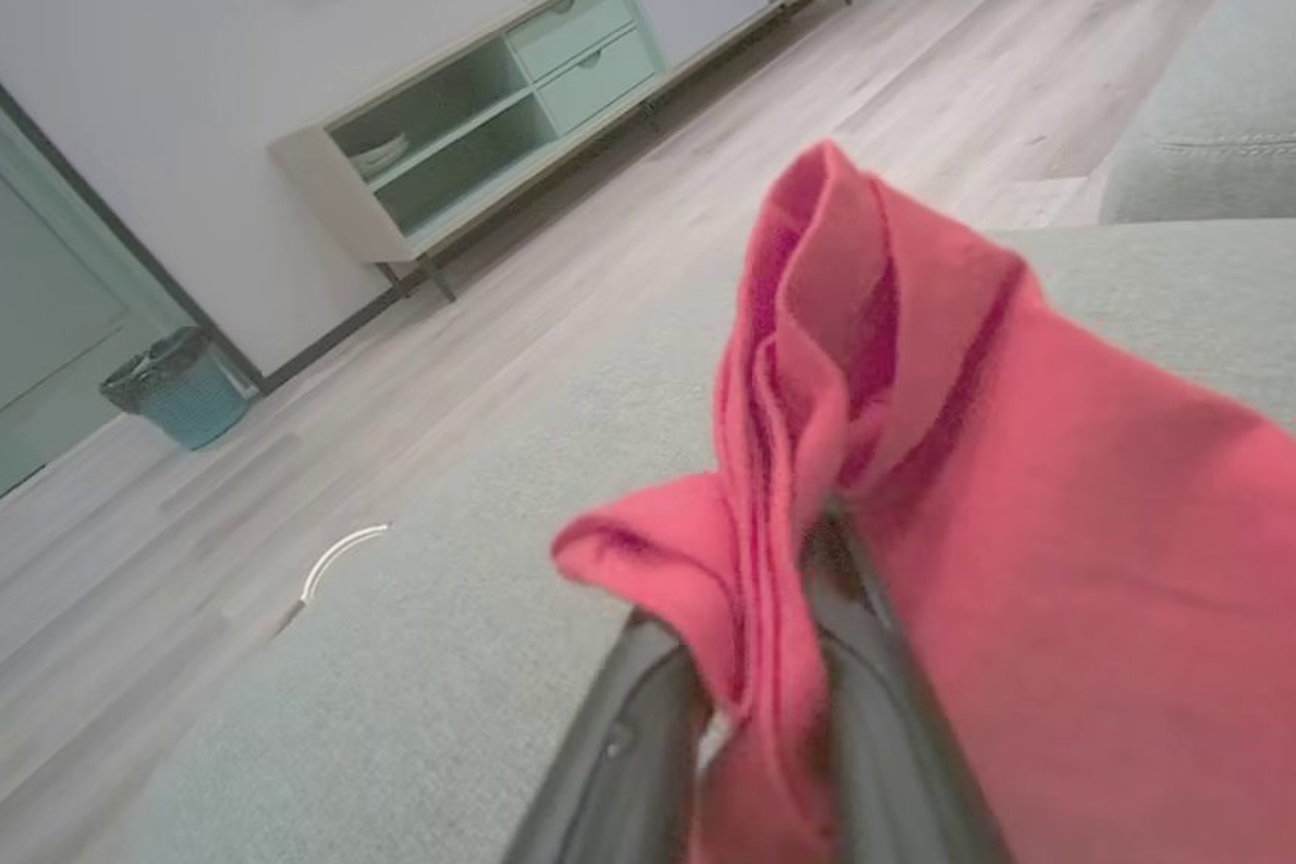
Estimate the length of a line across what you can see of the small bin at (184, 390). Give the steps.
Physical size ≈ 22.7 cm
Edges: (149, 420), (223, 358)
Size in pixels = √((223 - 149)² + (420 - 358)²) = 97 px
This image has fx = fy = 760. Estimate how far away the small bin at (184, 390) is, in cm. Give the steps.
Depth = focal length × physical size / size in pixels = 760 × 22.7 / 97 = 177.9 cm
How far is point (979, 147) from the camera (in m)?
1.377
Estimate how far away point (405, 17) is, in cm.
205.9
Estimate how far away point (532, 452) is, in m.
0.392
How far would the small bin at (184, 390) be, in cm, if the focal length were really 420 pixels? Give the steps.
Depth = focal length × physical size / size in pixels = 420 × 22.7 / 97 = 98.3 cm
